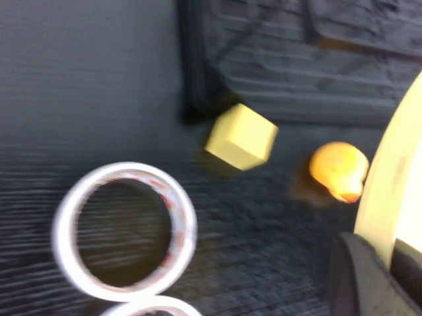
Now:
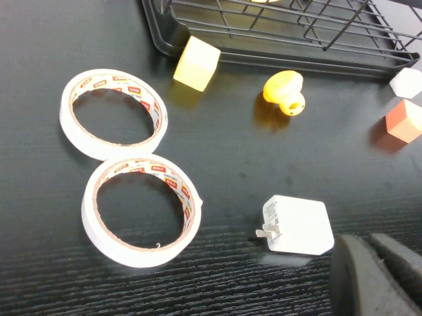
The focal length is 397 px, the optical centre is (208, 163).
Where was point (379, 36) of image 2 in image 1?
out of view
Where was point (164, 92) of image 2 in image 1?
[194, 174]
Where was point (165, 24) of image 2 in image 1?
[207, 77]
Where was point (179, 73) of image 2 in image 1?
[216, 148]
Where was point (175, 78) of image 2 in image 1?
[209, 150]
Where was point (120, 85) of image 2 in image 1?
[139, 177]
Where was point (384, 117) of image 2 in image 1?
out of view
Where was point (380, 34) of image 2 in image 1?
out of view
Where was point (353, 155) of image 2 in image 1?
hidden
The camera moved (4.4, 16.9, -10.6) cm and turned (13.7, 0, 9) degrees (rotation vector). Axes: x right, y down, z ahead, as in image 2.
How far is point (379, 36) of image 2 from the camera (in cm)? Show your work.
Same point in image 1: out of view, so can't triangulate
Estimated depth ~ 66.8 cm
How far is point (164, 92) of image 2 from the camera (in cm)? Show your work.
Same point in image 1: (194, 174)
Lens distortion: small
Without the rotation = (194, 174) rotated by (-13.7, 0, -9) degrees = (203, 273)
Parallax in y = 273 - 92 = 181 px
Pixels from centre = 273 - 163 = 110 px
Depth = (focal length * move down - pixels from centre * move ahead) / parallax = (397 * 16.9 - 110 * (-10.6)) / 181 = (6709.3 - (-1166)) / 181 = 7875.3 / 181 = 43.5 cm
